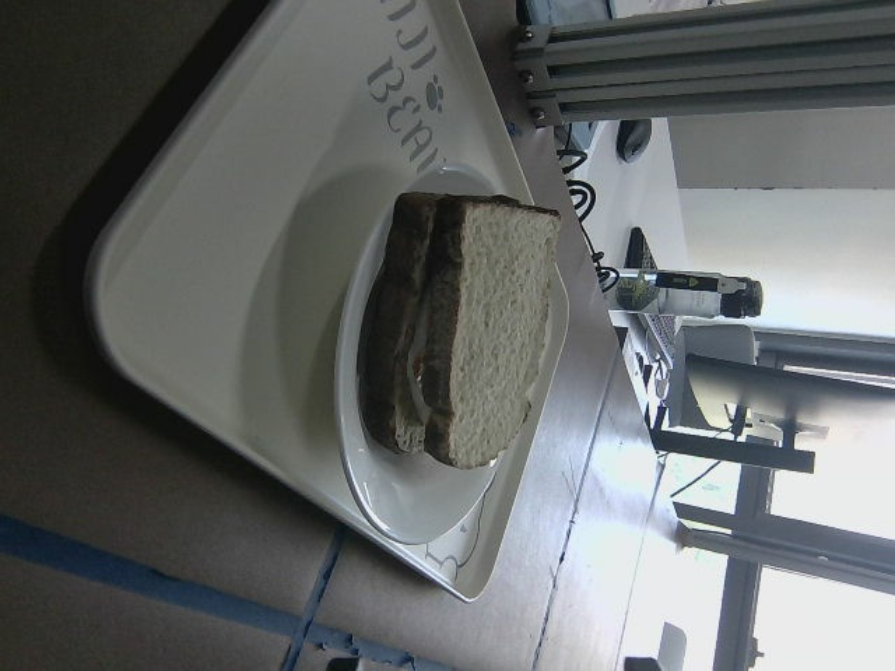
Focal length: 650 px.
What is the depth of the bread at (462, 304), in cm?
32.6
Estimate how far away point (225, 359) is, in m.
0.265
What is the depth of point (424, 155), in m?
0.378
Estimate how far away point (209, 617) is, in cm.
27.1
